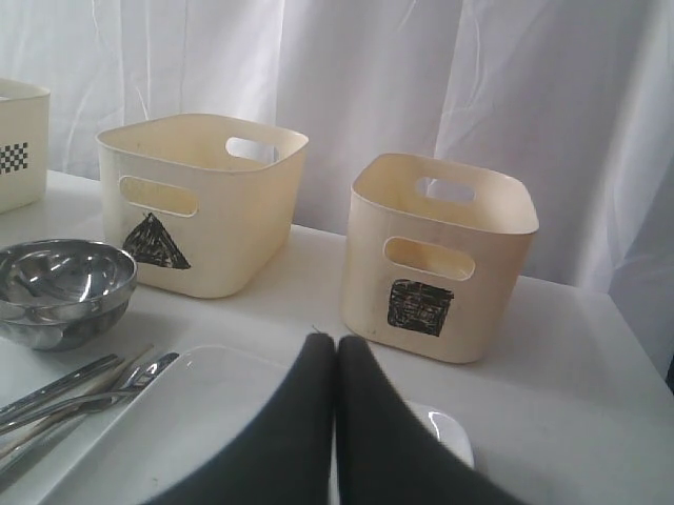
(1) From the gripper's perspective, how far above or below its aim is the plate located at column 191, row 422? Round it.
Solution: Down: 0.19 meters.
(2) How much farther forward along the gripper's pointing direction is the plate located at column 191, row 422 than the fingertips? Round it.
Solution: 0.21 meters.
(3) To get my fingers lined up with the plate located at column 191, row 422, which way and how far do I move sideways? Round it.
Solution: Left: 0.10 meters.
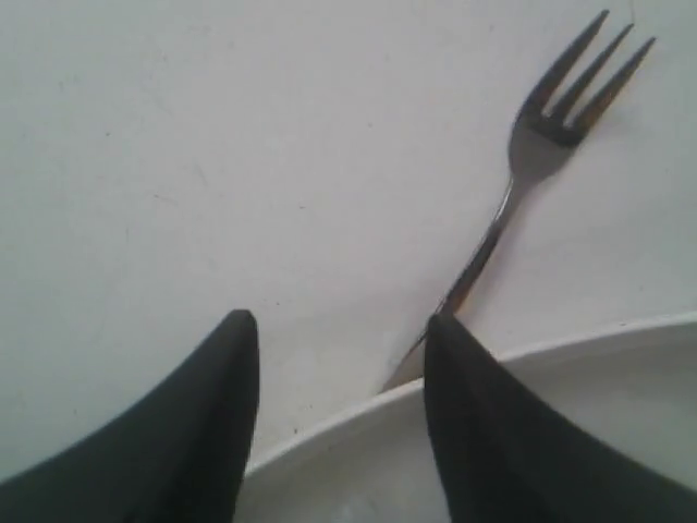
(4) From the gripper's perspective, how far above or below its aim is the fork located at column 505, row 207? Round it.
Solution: Up: 0.02 meters.
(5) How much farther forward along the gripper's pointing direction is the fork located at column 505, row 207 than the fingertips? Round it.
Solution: 0.06 meters.
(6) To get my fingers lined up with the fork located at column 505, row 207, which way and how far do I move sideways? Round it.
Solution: Right: 0.05 meters.
